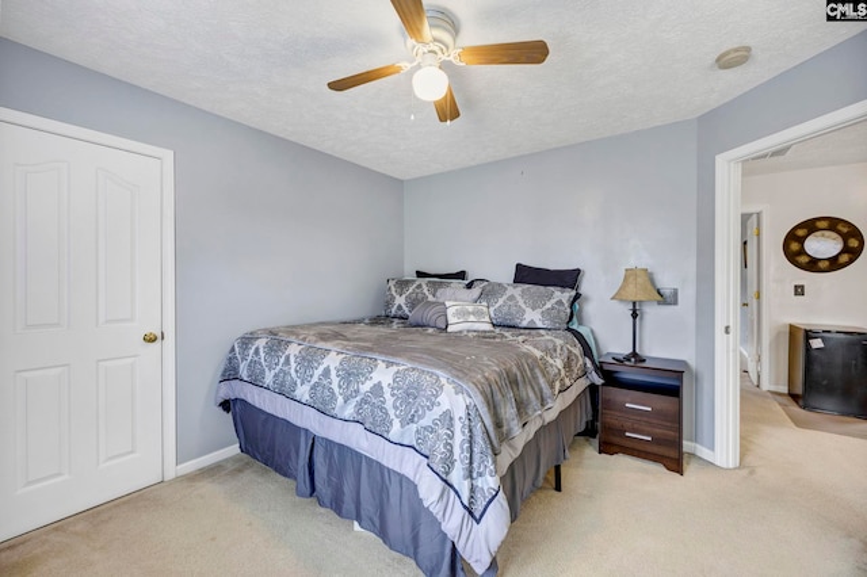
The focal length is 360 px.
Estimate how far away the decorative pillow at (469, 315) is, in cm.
269.9
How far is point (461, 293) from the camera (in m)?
3.02
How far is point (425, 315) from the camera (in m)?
2.81
